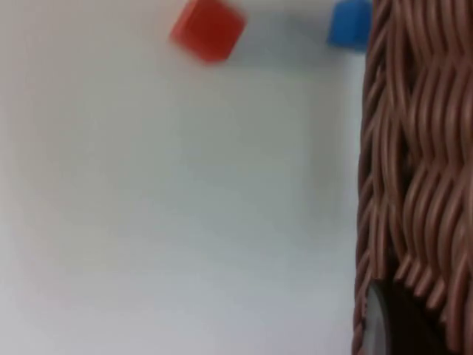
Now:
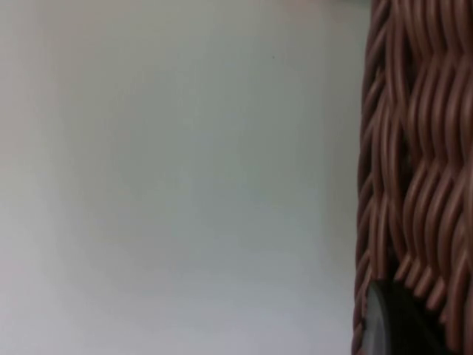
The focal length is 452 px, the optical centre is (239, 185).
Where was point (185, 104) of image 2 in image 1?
[84, 178]
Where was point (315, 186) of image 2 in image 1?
[230, 240]
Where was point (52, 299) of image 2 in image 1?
out of view
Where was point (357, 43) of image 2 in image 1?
[262, 95]
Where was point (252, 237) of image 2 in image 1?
[168, 298]
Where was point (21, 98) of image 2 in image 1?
out of view
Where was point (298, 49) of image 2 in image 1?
[201, 109]
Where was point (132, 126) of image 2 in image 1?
[28, 207]
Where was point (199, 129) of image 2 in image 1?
[101, 200]
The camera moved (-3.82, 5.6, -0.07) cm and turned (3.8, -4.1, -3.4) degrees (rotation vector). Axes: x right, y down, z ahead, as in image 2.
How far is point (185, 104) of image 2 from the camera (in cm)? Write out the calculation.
Match in image 1: (84, 178)
Lens distortion: small
Corrected for the turn = (84, 178) rotated by (-3.8, 4.1, 3.4) degrees = (119, 200)
Shift in y = 200 - 104 = 96 px
Pixels from centre = 200 - 185 = 15 px
Depth = (focal length * move down - pixels from centre * move ahead) / shift = (452 * 5.6 - 15 * (-0.07)) / 96 = (2531.2 - (-1.05)) / 96 = 2532.25 / 96 = 26.4 cm
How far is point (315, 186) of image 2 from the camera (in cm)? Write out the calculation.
Match in image 1: (230, 240)
Lens distortion: small
Corrected for the turn = (230, 240) rotated by (-3.8, 4.1, 3.4) degrees = (258, 271)
Shift in y = 271 - 186 = 85 px
Pixels from centre = 271 - 185 = 86 px
Depth = (focal length * move down - pixels from centre * move ahead) / shift = (452 * 5.6 - 86 * (-0.07)) / 85 = (2531.2 - (-6.02)) / 85 = 2537.22 / 85 = 29.8 cm
